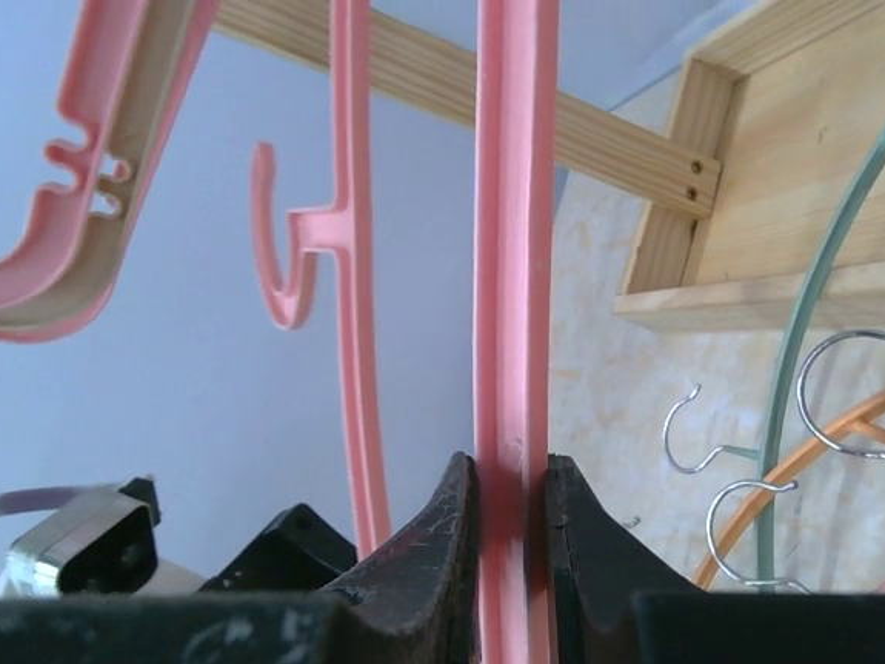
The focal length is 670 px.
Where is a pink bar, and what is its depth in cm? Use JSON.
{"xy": [531, 114], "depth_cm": 11.8}
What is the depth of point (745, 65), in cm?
53.8
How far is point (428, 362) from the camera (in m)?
0.847
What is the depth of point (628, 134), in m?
0.513
